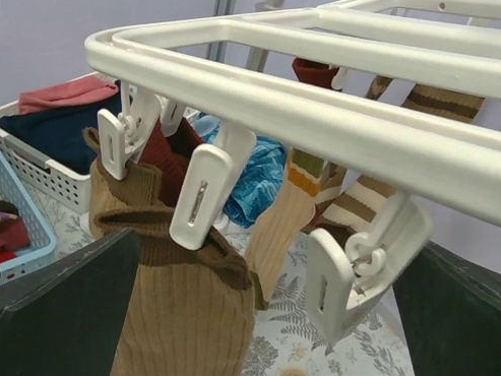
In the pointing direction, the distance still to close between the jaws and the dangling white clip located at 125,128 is 6.5 cm.
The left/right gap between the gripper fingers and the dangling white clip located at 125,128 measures 6.2 cm to the left.
